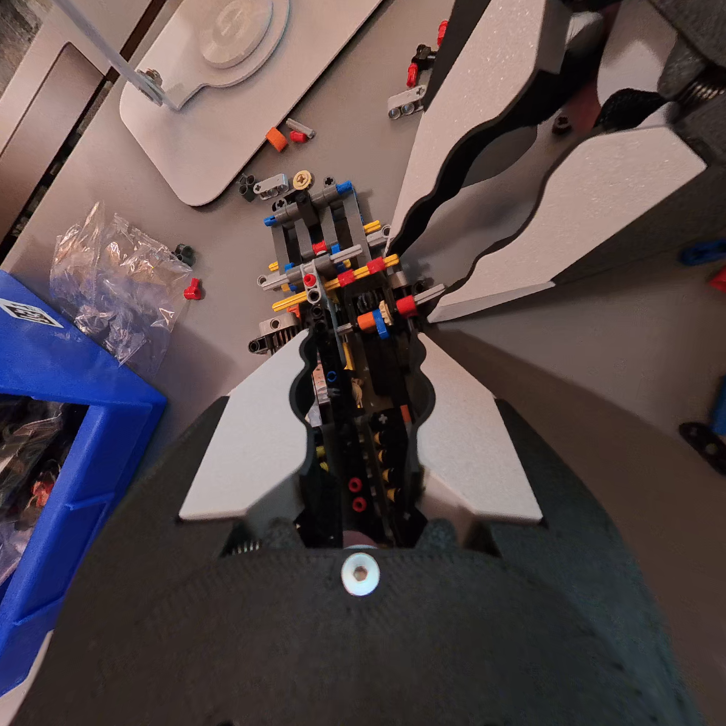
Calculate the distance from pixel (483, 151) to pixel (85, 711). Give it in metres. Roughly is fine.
My estimate is 0.17 metres.
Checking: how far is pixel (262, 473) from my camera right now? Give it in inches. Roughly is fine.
The camera is 3 inches from pixel (262, 473).
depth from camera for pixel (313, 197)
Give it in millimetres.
Its depth is about 173 millimetres.
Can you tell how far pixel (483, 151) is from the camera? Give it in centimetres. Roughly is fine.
About 12 centimetres.
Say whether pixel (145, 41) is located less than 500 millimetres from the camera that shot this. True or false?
true
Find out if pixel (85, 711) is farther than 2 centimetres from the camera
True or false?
true
